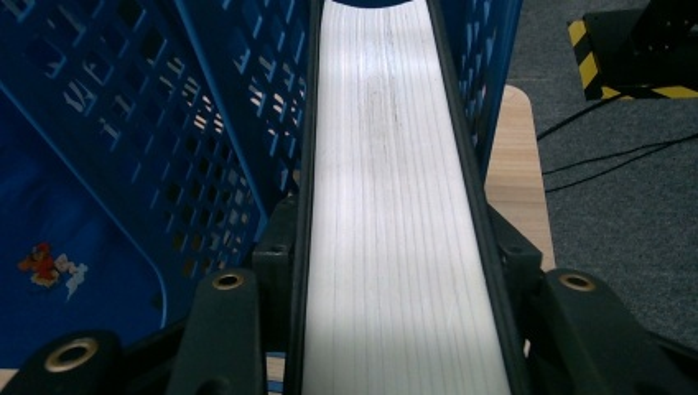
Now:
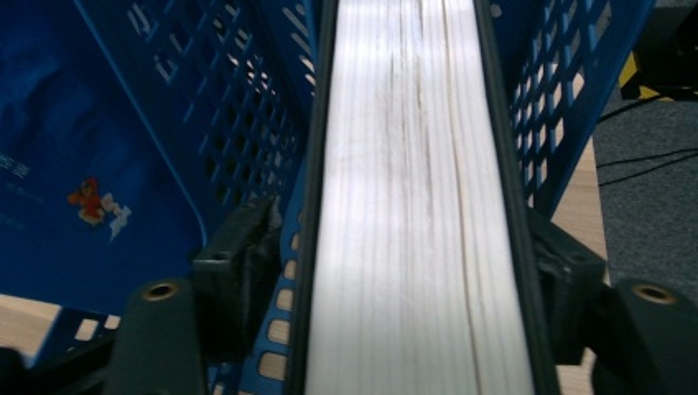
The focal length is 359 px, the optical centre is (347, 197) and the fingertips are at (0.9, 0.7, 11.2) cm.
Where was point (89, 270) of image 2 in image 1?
[46, 331]
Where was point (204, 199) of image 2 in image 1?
[160, 251]
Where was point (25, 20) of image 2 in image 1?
out of view
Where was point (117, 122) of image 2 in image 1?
[67, 186]
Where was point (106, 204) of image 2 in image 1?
[60, 265]
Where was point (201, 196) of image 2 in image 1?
[156, 248]
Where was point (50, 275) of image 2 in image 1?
[3, 343]
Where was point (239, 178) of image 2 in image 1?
[197, 223]
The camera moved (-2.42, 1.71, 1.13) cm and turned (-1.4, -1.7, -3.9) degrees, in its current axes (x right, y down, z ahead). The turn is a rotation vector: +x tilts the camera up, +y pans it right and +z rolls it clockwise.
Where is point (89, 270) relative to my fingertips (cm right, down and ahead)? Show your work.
Match in image 1: (46, 331)
Lens distortion: small
Corrected for the turn = (46, 331) rotated by (1.4, 1.7, 3.9) degrees = (58, 298)
Parallax in x = 58 - 89 = -31 px
Pixels from centre = 58 - 347 = -289 px
Depth = (focal length × move right - pixels from centre × move ahead) / parallax = (359 × (-2.42) - (-289) × 1.13) / (-31) = (-868.78 - (-326.57)) / (-31) = -542.21 / (-31) = 17.5 cm
Right of the camera = (x - centre x) × depth / focal length = (89 - 347) × 17.5 / 359 = -12.6 cm
Down from the camera = (y - centre y) × depth / focal length = (270 - 197) × 17.5 / 359 = 3.6 cm
Offset = (right, down, depth) - fingertips = (-12.6, 3.6, 17.5) - (0.9, 0.7, 11.2) = (-13.5, 2.9, 6.3) cm
Between the fingers? no
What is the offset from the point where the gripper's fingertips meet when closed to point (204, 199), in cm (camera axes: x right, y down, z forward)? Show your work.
Match in image 1: (160, 251)
Lens distortion: small
Corrected for the turn = (160, 251) rotated by (1.4, 1.7, 3.9) degrees = (171, 229)
Parallax in x = 171 - 204 = -33 px
Pixels from centre = 171 - 347 = -176 px
Depth = (focal length × move right - pixels from centre × move ahead) / parallax = (359 × (-2.42) - (-176) × 1.13) / (-33) = (-868.78 - (-198.88)) / (-33) = -669.9 / (-33) = 20.3 cm
Right of the camera = (x - centre x) × depth / focal length = (204 - 347) × 20.3 / 359 = -8.1 cm
Down from the camera = (y - centre y) × depth / focal length = (199 - 197) × 20.3 / 359 = 0.1 cm
Offset = (right, down, depth) - fingertips = (-8.1, 0.1, 20.3) - (0.9, 0.7, 11.2) = (-9.0, -0.6, 9.1) cm
Between the fingers? no
